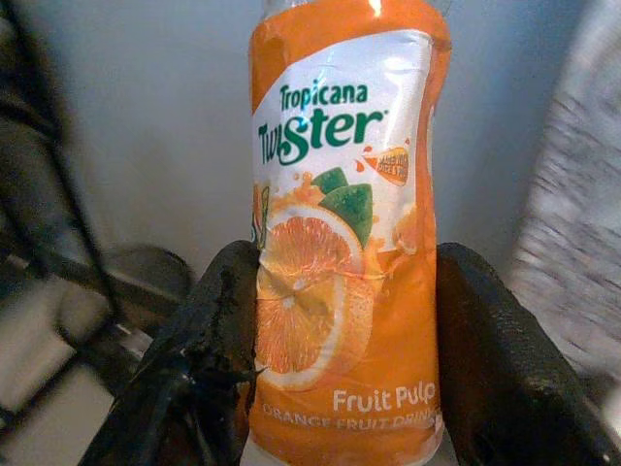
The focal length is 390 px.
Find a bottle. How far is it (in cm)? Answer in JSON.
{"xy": [347, 73], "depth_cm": 7.6}
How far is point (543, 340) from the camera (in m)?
0.063
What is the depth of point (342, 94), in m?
0.077
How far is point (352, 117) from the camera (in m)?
0.077
